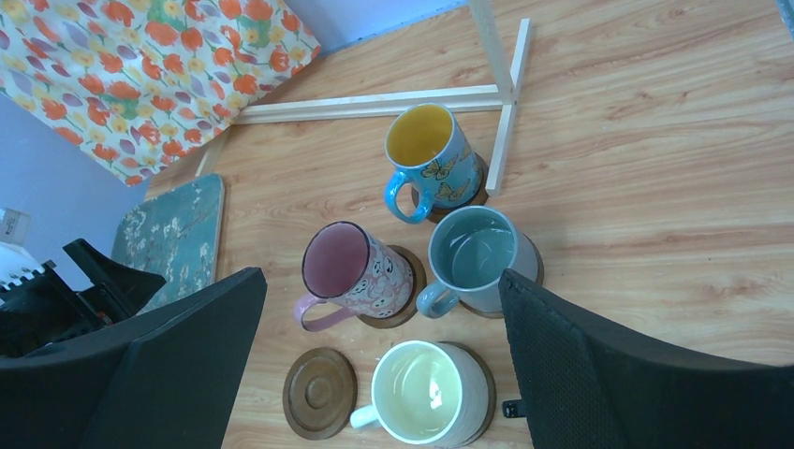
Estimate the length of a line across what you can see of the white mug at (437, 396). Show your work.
Physical span ~ 11.9 cm
Edges: (373, 378), (487, 410)
Span in pixels = sqrt((487 - 373)**2 + (410 - 378)**2) = 118 px
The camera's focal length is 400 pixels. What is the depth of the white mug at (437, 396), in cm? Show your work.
Depth = focal length * physical span / span in pixels = 400 * 11.9 / 118 = 40.3 cm
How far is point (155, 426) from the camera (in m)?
0.083
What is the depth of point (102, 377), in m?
0.068
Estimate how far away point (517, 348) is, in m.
0.125
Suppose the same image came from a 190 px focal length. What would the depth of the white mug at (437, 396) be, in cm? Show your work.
Depth = focal length * physical span / span in pixels = 190 * 11.9 / 118 = 19.2 cm
